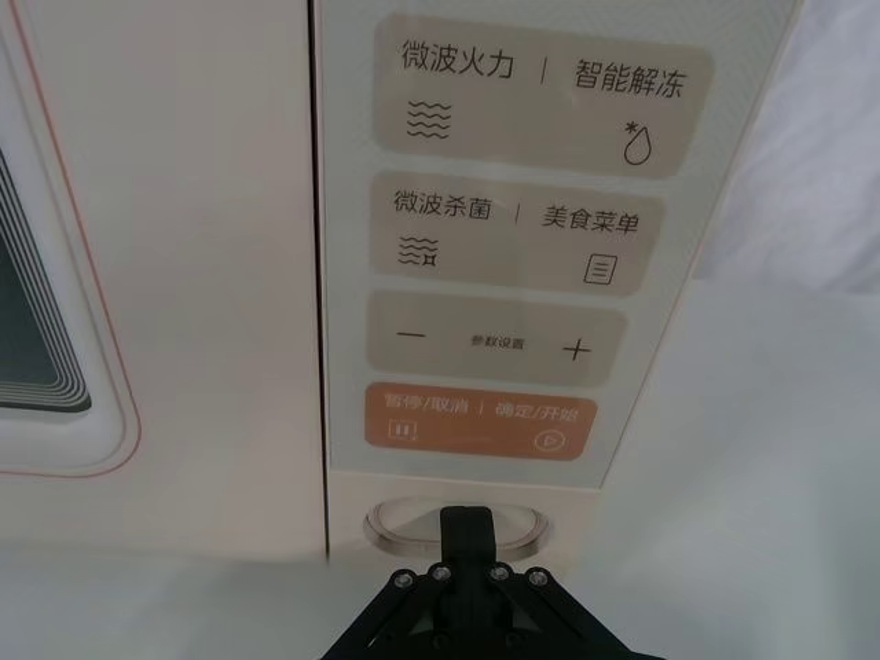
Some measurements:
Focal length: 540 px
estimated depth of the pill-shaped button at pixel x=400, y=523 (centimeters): 16.4
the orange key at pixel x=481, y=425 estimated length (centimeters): 5.8
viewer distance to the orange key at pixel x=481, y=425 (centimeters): 13.9
